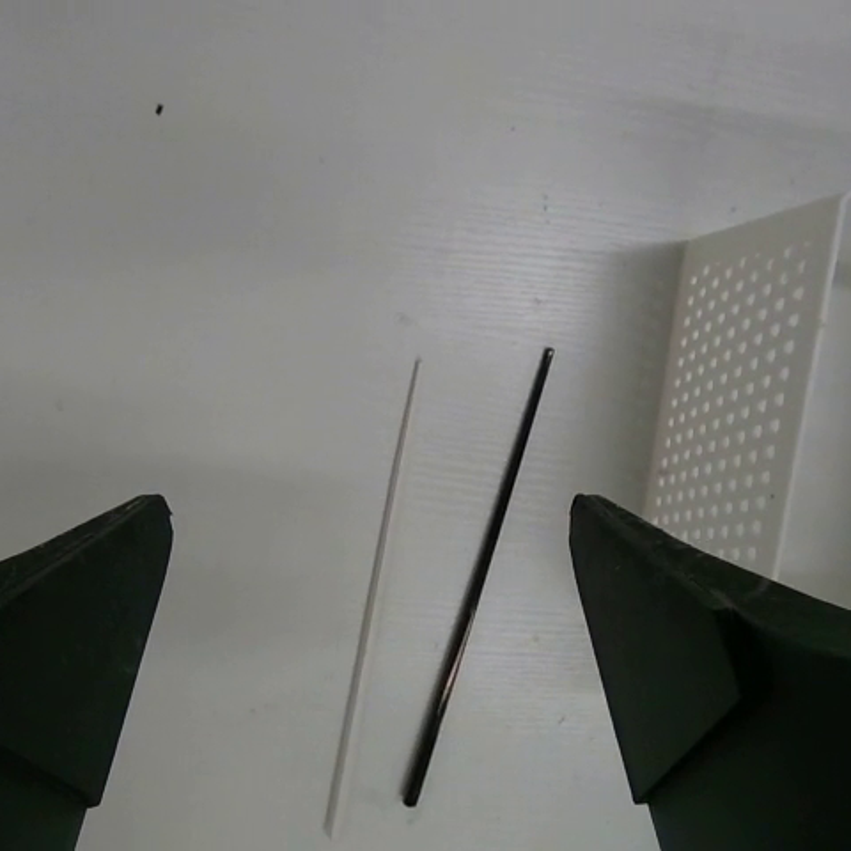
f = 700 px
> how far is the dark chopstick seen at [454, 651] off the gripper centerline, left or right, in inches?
Right by 1.4 in.
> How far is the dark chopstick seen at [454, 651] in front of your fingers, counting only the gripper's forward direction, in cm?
~4.6 cm.
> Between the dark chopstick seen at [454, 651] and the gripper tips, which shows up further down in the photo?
The dark chopstick seen at [454, 651].
